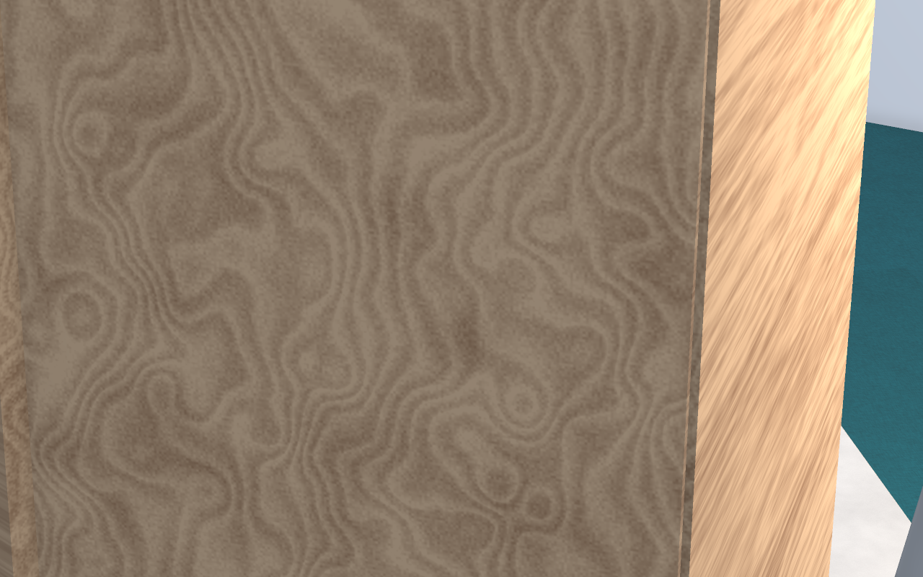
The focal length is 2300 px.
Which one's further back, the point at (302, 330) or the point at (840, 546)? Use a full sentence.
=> Of the point at (302, 330) and the point at (840, 546), the one with the larger depth is the point at (840, 546).
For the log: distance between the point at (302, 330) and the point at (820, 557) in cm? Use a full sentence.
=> In the real scene, the point at (302, 330) and the point at (820, 557) are separated by 50 cm, point to point.
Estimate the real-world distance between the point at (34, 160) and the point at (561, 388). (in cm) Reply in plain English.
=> Straight-line distance, the point at (34, 160) to the point at (561, 388): 22 cm.
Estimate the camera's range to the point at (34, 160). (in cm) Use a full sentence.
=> The camera sees the point at (34, 160) at a depth of 89 cm.
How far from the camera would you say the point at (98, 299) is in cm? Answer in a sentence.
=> The distance from the camera to the point at (98, 299) comes out to 90 cm.
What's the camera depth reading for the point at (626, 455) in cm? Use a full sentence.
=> Along the camera's viewing axis, the point at (626, 455) is 86 cm out.
